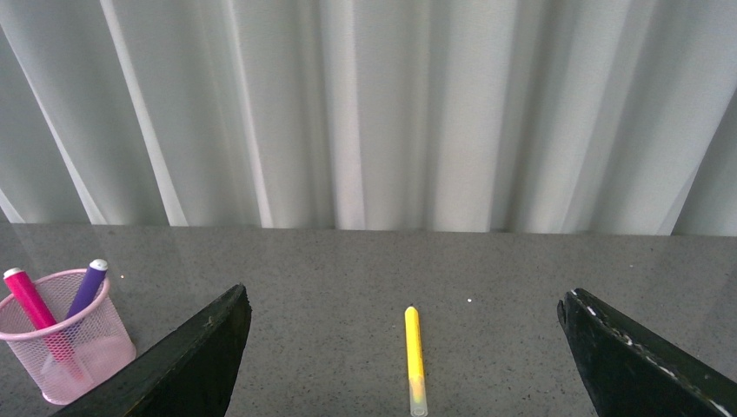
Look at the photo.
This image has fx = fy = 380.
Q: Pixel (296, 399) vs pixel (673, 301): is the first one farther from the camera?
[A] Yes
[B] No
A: B
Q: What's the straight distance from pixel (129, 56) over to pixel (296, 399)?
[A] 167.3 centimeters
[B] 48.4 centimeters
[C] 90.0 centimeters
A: B
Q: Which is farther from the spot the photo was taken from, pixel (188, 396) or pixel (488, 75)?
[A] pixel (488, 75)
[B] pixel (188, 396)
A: A
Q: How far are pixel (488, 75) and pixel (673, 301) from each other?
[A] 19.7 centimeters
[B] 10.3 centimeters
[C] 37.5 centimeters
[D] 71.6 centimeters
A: C
